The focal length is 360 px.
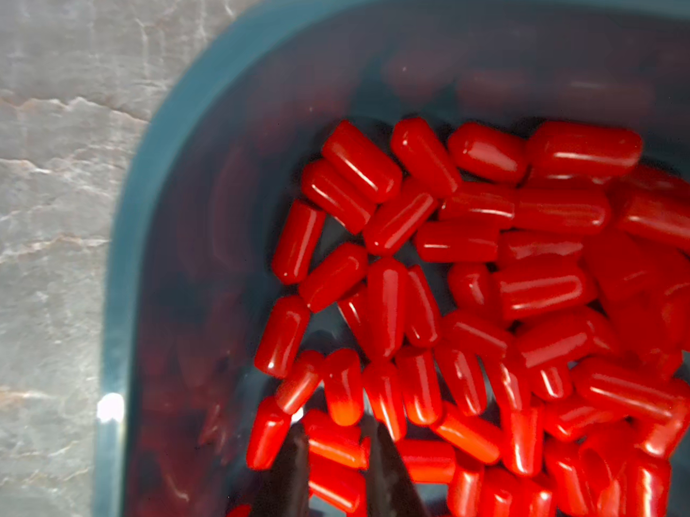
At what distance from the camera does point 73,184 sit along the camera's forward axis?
11.6 cm

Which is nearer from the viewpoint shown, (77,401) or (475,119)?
(475,119)

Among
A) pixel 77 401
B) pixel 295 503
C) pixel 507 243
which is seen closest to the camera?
pixel 295 503

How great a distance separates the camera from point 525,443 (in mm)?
118

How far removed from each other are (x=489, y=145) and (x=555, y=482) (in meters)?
0.10

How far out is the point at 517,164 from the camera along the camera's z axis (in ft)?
0.33

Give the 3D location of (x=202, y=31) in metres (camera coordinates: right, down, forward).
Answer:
(-0.044, -0.065, 0.106)

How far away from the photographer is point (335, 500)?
0.12 metres

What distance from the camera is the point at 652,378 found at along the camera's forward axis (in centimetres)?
10.8

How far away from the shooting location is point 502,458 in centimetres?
12.1

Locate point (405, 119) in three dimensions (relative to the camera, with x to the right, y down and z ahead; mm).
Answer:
(17, -37, 102)

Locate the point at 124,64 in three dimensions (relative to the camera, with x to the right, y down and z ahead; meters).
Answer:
(-0.070, -0.057, 0.108)

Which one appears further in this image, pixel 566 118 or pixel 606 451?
pixel 606 451

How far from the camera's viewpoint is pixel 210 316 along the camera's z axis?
8.0 centimetres

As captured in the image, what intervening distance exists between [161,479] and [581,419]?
0.387 feet

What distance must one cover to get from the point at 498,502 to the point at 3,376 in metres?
0.18

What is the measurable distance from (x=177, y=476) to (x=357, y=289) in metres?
0.06

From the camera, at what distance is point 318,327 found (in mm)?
122

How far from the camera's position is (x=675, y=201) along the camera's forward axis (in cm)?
9.5

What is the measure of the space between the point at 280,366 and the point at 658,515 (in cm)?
12.8

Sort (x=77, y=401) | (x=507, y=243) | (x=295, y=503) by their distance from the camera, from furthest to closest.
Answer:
(x=77, y=401) → (x=507, y=243) → (x=295, y=503)

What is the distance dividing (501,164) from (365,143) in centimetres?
3.8
